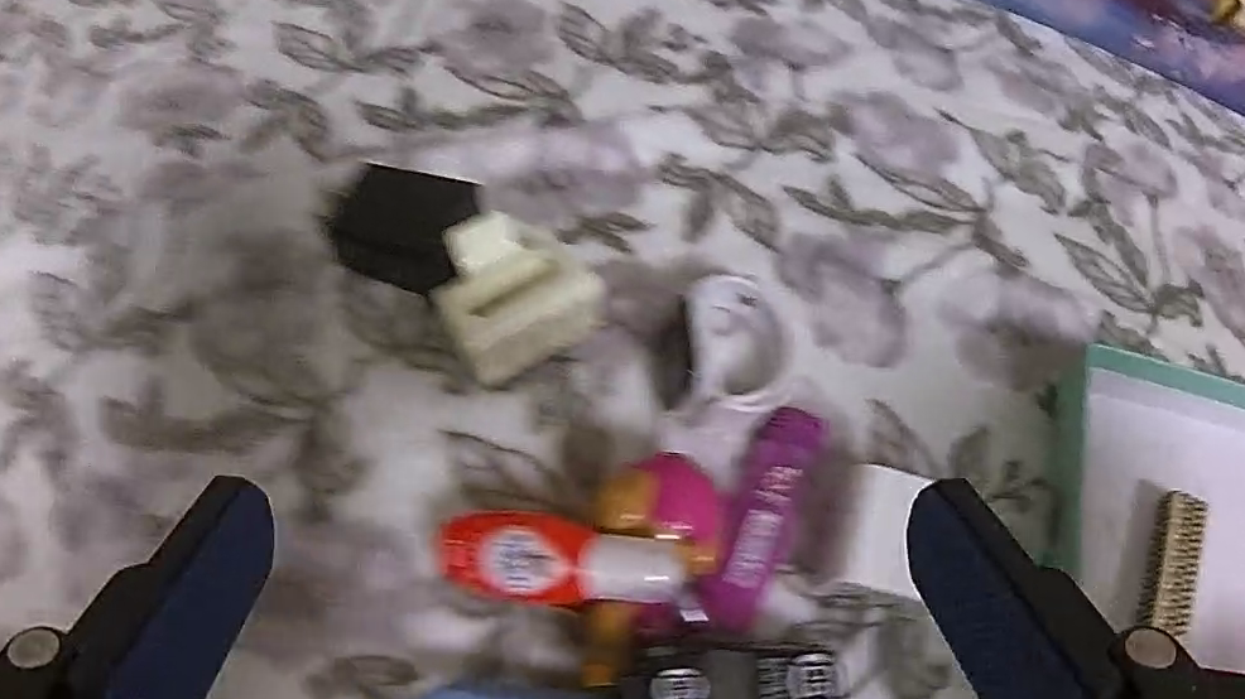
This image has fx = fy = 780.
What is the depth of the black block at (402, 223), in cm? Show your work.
True size ≈ 4.6 cm
Edges: (383, 283), (419, 171)
Apparent size = √((419 − 383)² + (283 − 171)²) = 118 px
Distance = focal length × true size ÷ apparent size = 780 × 4.6 ÷ 118 = 30.4 cm
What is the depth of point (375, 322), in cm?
29.1
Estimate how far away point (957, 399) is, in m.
0.280
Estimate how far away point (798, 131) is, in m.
0.349
